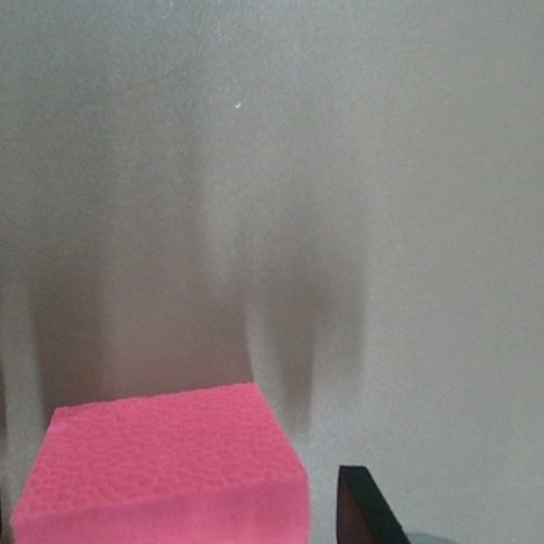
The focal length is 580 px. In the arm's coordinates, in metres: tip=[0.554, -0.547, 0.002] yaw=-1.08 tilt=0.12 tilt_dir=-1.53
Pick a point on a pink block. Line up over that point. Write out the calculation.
Pink block: at (158, 512)
Going straight down, the gripper lands at: (168, 498)
Gap right in the image ≈ -0.003 m
Gap up in the image ≈ 0.026 m (as if seen from straight overhead; perspective puts the point's pixel below the landing spot)
Image right, in the arm's axes = (cos(yaw), sin(yaw)) = (cos(-1.08), sin(-1.08)) = (0.471, -0.882)
Image up, in the arm's axes = (-sin(yaw), cos(yaw)) = (0.882, 0.471)
Move = gap right × image right + gap up × image up = -0.003 × (0.471, -0.882) + 0.026 × (0.882, 0.471) = (0.022, 0.015) m
Goal = tip + move = (0.554, -0.547) + (0.022, 0.015) = (0.576, -0.532) m
Distance to move = √(0.022² + 0.015²) = 0.027 m
Lined up to begin with (within 0.02 m)? 0.027 ≥ 0.02, so no
